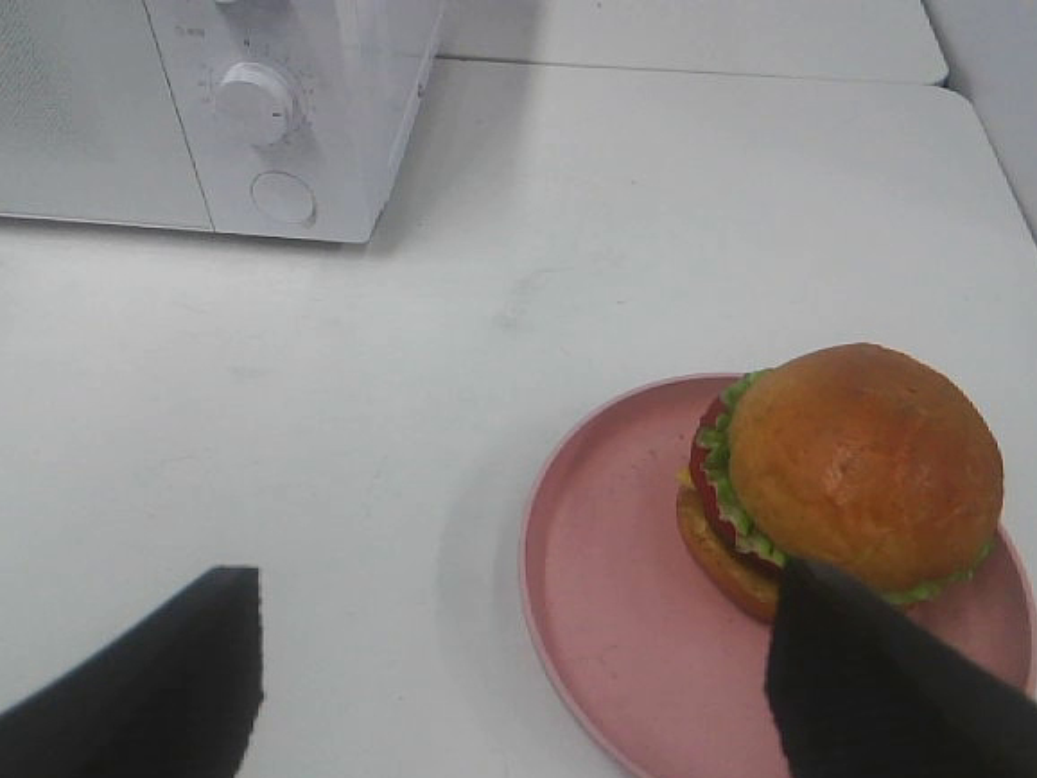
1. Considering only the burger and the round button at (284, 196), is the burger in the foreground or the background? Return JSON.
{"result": "the foreground"}
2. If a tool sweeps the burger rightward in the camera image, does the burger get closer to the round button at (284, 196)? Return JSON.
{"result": "no"}
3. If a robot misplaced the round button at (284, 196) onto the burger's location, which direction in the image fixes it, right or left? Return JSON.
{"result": "left"}
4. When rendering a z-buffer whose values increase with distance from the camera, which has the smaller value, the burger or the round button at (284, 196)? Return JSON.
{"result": "the burger"}
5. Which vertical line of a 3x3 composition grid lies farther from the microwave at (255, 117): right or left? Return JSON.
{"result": "right"}
